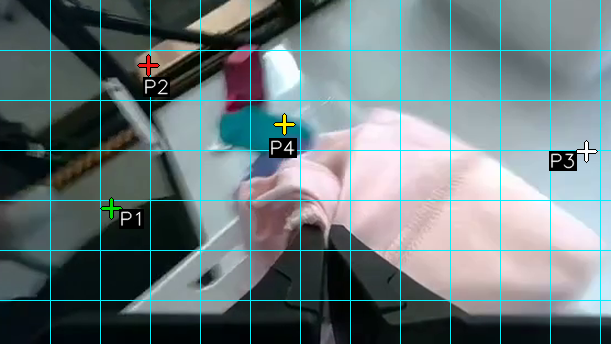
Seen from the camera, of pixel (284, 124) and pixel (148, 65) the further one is pixel (148, 65).
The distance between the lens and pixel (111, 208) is 625 mm.
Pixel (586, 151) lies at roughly 483 mm from the camera.
